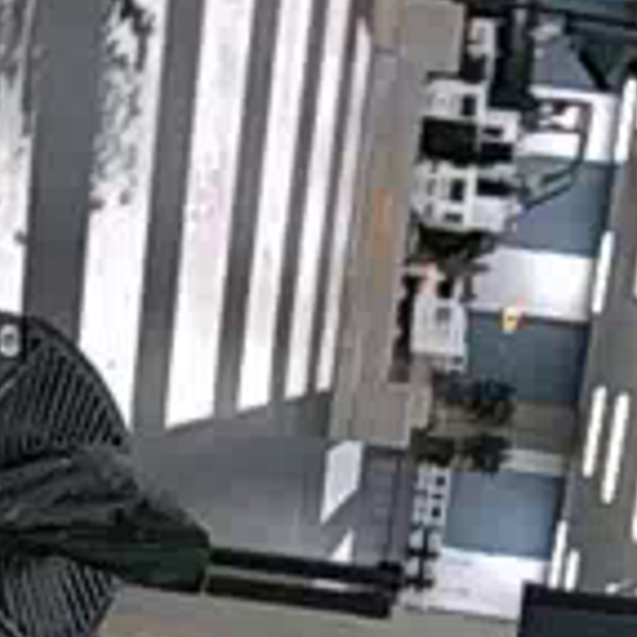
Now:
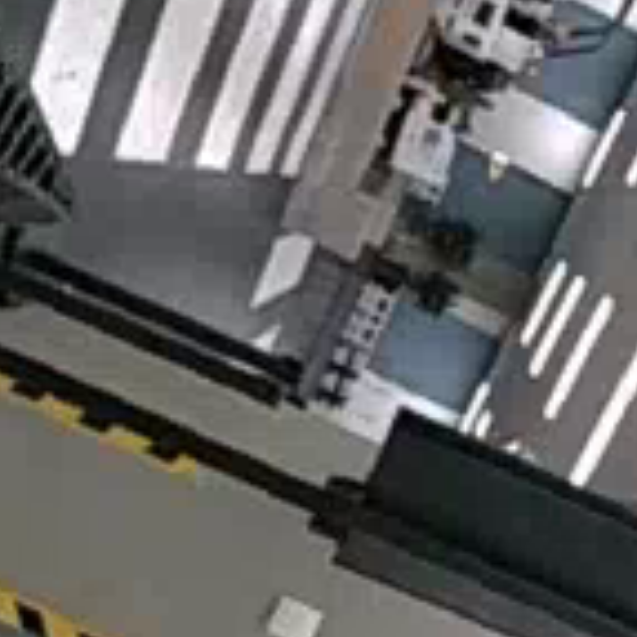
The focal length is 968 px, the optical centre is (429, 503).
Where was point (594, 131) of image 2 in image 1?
[589, 259]
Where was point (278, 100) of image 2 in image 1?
[296, 325]
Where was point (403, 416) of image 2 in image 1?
[527, 594]
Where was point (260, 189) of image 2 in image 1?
[302, 411]
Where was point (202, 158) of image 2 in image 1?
[243, 400]
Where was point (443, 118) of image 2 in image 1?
[448, 293]
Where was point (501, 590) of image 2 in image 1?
out of view
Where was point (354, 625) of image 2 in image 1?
out of view
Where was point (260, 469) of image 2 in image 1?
out of view
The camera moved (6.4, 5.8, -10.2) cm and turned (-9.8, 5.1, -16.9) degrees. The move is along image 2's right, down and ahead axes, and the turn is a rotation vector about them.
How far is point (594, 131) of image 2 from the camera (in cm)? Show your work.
Match in image 1: (589, 259)
Lens distortion: small
Without the rotation = (589, 259) rotated by (9.8, -5.1, 16.9) degrees = (600, 129)
Shift in x = 600 − 594 = 6 px, too small to triangulate
Depth by eye ≈ 1200.8 cm
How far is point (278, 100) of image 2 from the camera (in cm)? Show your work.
Match in image 1: (296, 325)
Lens distortion: small
Without the rotation = (296, 325) rotated by (9.8, -5.1, 16.9) degrees = (286, 98)
Shift in x = 286 − 278 = 8 px, too small to triangulate
Depth by eye ≈ 482.7 cm
